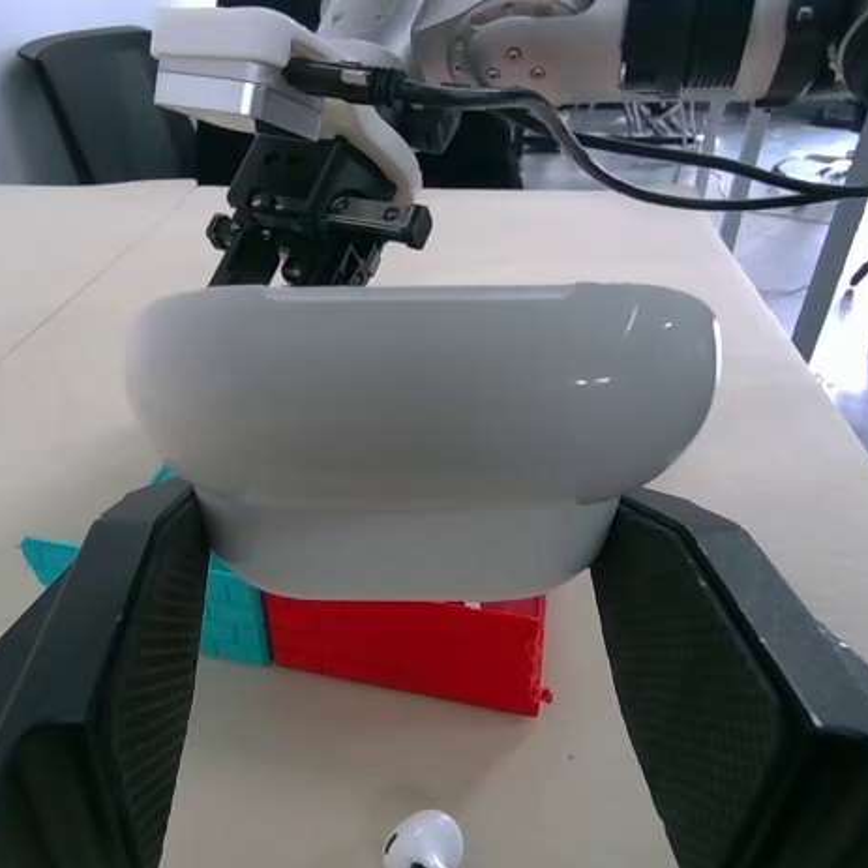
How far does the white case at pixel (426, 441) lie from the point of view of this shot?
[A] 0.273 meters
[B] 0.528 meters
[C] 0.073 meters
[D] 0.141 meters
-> [C] 0.073 meters
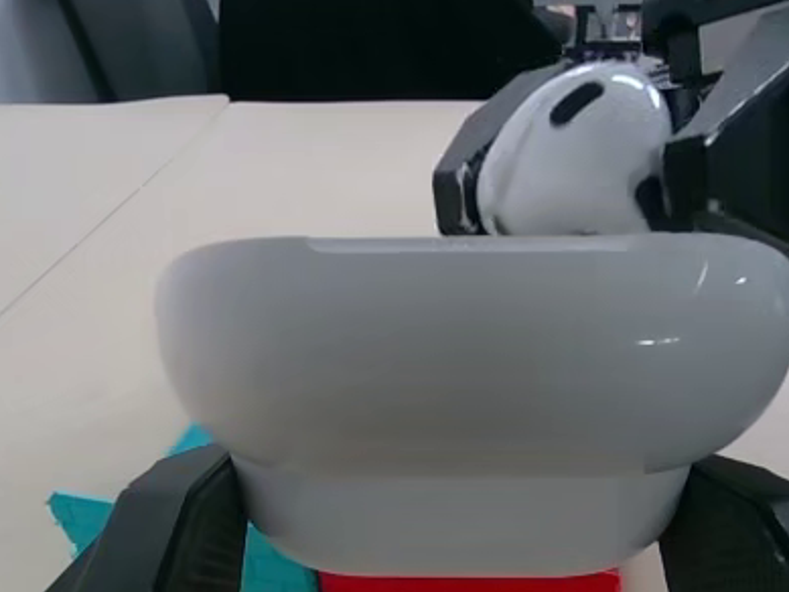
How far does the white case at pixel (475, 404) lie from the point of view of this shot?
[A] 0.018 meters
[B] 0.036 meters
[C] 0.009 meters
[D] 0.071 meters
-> [D] 0.071 meters
